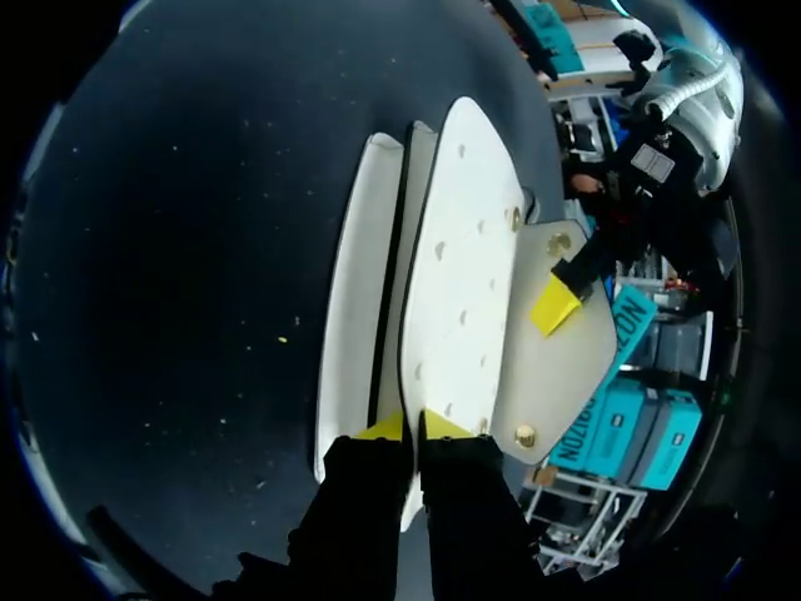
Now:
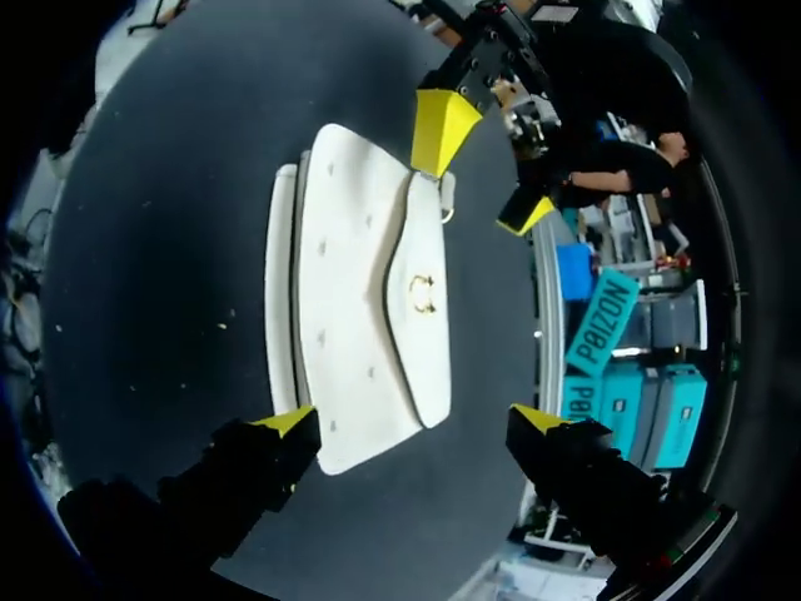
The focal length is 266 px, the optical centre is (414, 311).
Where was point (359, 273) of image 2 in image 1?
[474, 291]
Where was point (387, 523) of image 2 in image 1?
[415, 532]
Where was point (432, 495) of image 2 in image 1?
hidden
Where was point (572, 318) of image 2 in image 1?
hidden
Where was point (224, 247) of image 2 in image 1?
[287, 227]
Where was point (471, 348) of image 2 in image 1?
hidden
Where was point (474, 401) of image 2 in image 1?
hidden
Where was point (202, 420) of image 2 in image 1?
[245, 456]
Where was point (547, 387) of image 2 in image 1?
hidden
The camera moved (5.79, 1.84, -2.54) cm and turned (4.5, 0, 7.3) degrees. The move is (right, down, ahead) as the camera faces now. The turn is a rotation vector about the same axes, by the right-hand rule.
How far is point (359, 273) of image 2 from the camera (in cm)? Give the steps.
In image 1: (474, 291)
Lens distortion: small
Corrected for the turn = (474, 291) rotated by (-4.5, 0, -7.3) degrees = (472, 304)
Shift in x = 472 - 359 = 113 px
Pixels from centre = 472 - 414 = 58 px
Depth = (focal length · move right - pixels from centre · move ahead) / shift = (266 · 5.79 - 58 · (-2.54)) / 113 = (1540.14 - (-147.32)) / 113 = 1687.46 / 113 = 14.9 cm
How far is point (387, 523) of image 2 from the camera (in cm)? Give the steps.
In image 1: (415, 532)
Lens distortion: too large to triangulate
Depth by eye ≈ 20.5 cm
